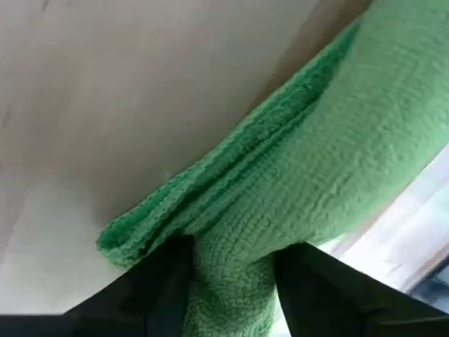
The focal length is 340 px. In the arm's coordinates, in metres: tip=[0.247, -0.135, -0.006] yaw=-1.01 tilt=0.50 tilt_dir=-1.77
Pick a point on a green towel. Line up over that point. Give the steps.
Green towel: pixel (332, 146)
Spot straight below the gripper: (226, 247)
Error right in the image ≈ 0.026 m
Error up in the image ≈ 0.036 m
Image right, in the arm's axes = (cos(yaw), sin(yaw)) = (cos(-1.01), sin(-1.01)) = (0.532, -0.847)
Image up, in the arm's axes = (-sin(yaw), cos(yaw)) = (0.847, 0.532)
Move = error right · image right + error up · image up = 0.026 · (0.532, -0.847) + 0.036 · (0.847, 0.532) = (0.044, -0.003) m
Target = tip + move = (0.247, -0.135) + (0.044, -0.003) = (0.291, -0.138) m
Length of the move = √(0.044² + (-0.003)²) = 0.044 m
Lined up already (within 0.02 m)? 0.044 ≥ 0.02, so no
